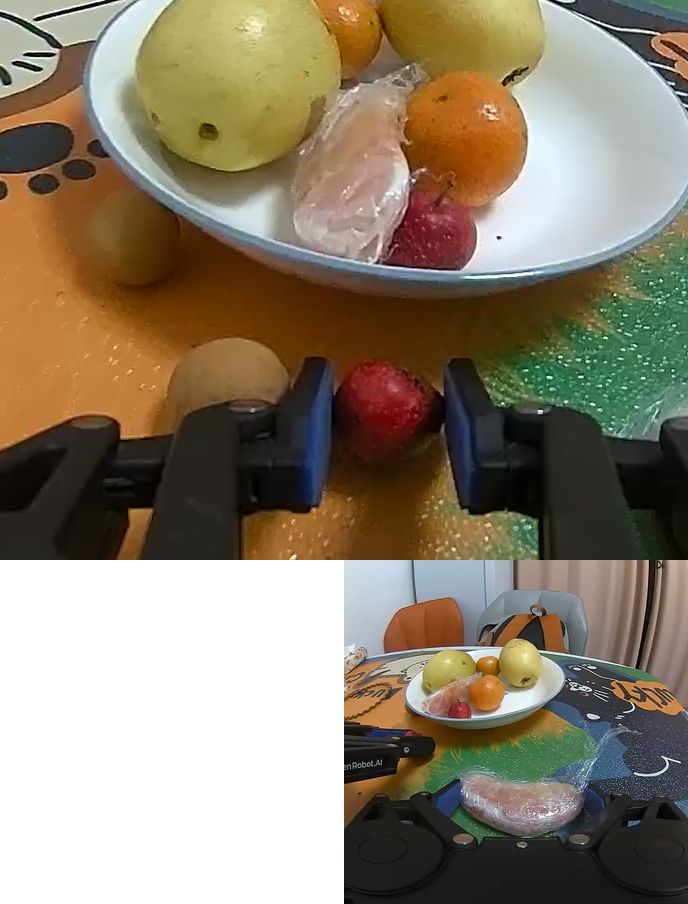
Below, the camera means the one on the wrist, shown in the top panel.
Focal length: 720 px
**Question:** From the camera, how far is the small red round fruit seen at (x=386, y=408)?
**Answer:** Approximately 14.4 cm.

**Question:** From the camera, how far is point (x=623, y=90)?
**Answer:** Approximately 25.5 cm.

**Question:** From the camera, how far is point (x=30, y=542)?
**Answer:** Approximately 6.7 cm.

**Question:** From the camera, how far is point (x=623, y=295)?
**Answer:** Approximately 21.9 cm.

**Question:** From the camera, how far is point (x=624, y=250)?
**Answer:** Approximately 17.2 cm.

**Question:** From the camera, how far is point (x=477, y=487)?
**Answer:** Approximately 10.6 cm.

